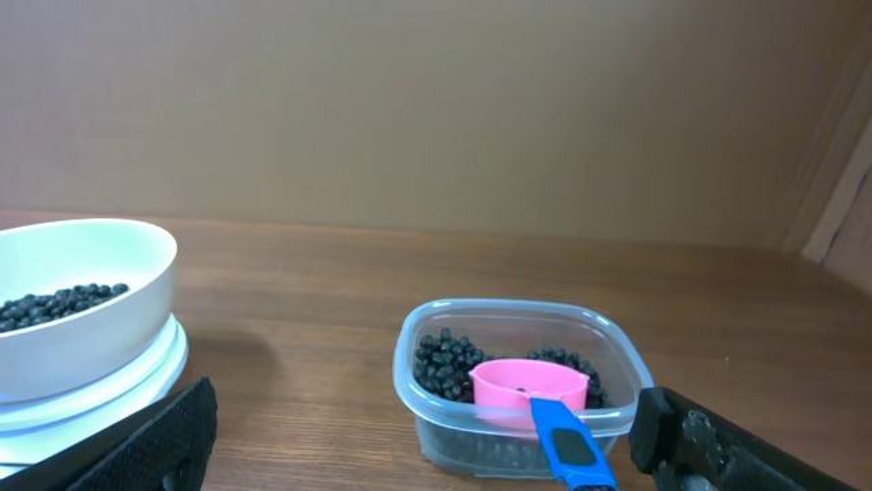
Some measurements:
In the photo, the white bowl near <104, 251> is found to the left of the gripper.
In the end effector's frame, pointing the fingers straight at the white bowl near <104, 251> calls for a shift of 27.6 centimeters left and 8.6 centimeters down.
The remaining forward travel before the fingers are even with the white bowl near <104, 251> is 25.7 centimeters.
